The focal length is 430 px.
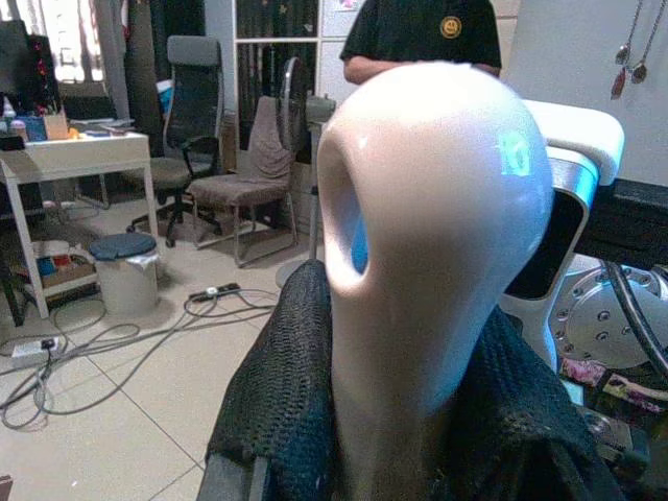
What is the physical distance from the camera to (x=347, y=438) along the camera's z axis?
66mm

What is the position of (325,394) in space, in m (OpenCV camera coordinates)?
(-0.002, 0.020, 0.060)

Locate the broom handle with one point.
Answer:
(428, 241)

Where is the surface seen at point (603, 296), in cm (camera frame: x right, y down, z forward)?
(14.5, 2.5, 22.9)

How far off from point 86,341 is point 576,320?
1.593m

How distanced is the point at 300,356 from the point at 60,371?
61.58 inches

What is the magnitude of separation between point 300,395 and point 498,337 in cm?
3.2

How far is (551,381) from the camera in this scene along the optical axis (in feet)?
0.202

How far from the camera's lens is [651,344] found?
0.626 ft

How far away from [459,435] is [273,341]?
0.105ft

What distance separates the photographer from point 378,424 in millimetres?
63

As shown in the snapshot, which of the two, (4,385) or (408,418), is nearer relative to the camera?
(408,418)

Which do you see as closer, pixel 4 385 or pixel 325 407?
pixel 325 407

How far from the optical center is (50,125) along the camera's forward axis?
1.494 m

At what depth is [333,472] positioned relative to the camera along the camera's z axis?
2.50 inches

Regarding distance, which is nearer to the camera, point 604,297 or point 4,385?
point 604,297

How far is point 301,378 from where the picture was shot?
0.194 ft

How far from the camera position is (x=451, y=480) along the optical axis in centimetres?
6.6
